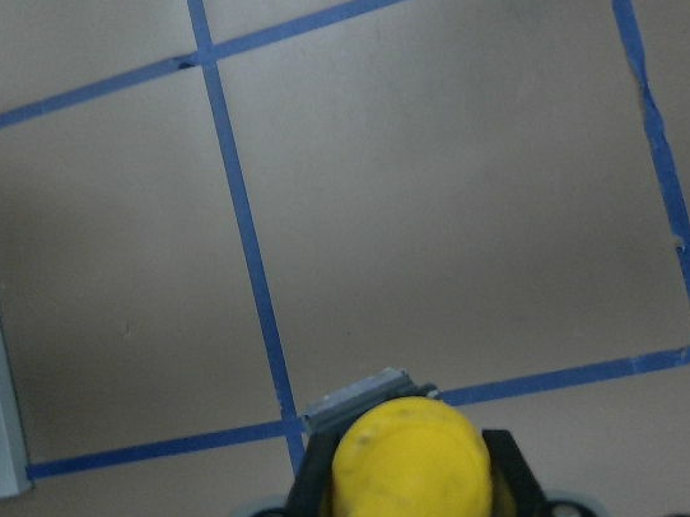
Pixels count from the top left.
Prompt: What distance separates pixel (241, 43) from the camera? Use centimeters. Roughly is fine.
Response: 37cm.

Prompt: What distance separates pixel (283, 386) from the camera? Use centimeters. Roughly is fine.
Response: 37cm.

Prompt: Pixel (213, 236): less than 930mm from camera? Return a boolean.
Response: True

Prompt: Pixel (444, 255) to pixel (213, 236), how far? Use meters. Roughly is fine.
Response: 0.15m.

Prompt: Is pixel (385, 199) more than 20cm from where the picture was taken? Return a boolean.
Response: True

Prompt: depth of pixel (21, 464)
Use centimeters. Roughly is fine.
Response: 41cm.

